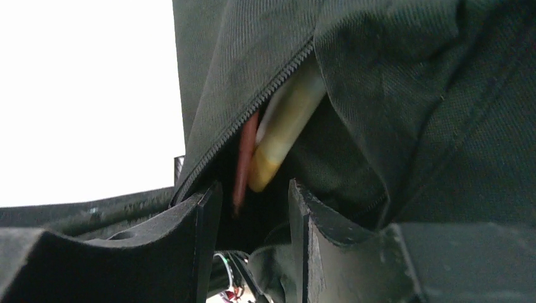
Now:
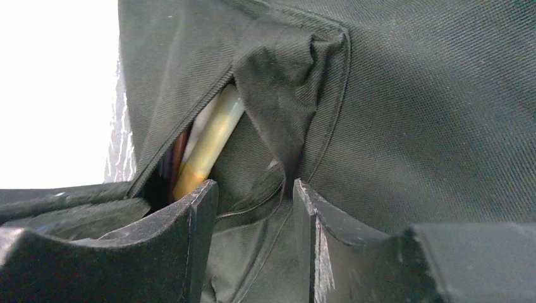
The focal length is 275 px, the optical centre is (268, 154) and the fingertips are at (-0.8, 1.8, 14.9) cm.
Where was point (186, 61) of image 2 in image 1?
[244, 33]
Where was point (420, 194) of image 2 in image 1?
out of view
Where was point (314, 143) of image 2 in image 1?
[435, 144]
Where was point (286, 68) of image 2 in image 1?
[402, 43]
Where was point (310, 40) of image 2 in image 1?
out of view
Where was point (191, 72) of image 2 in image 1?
[250, 49]
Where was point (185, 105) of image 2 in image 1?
[241, 96]
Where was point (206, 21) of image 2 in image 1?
out of view
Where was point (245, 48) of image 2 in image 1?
[334, 16]
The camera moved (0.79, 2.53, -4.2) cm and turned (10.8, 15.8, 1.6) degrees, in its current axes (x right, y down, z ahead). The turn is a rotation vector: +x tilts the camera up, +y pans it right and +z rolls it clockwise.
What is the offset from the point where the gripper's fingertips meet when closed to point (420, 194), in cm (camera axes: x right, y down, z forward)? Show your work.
Same point in image 1: out of view, so can't triangulate
Depth ~ 13.3 cm
Right of the camera = (x - centre x) * depth / focal length = (420 - 268) * 13.3 / 275 = 7.4 cm
Down from the camera = (y - centre y) * depth / focal length = (194 - 154) * 13.3 / 275 = 1.9 cm
From the fingertips = (right, down, depth) - fingertips = (7.4, 1.9, 13.3) - (-0.8, 1.8, 14.9) = (8.2, 0.1, -1.6) cm
If I closed now, would that point be between the fingertips? no
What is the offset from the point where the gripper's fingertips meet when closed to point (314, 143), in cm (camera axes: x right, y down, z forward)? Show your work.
Same point in image 1: (435, 144)
Lens distortion: small
Without the rotation = (435, 144) rotated by (-10.8, -15.8, -1.6) degrees = (345, 191)
Shift in y = 191 - 143 = 48 px
Pixels from centre = 191 - 154 = 37 px
Depth = (focal length * move down - pixels from centre * move ahead) / shift = (275 * 2.53 - 37 * (-4.2)) / 48 = (695.75 - (-155.4)) / 48 = 851.15 / 48 = 17.7 cm
Right of the camera = (x - centre x) * depth / focal length = (314 - 268) * 17.7 / 275 = 3.0 cm
Down from the camera = (y - centre y) * depth / focal length = (143 - 154) * 17.7 / 275 = -0.7 cm
From the fingertips = (right, down, depth) - fingertips = (3.0, -0.7, 17.7) - (-0.8, 1.8, 14.9) = (3.8, -2.5, 2.8) cm
If I closed now, would that point be between the fingertips? no
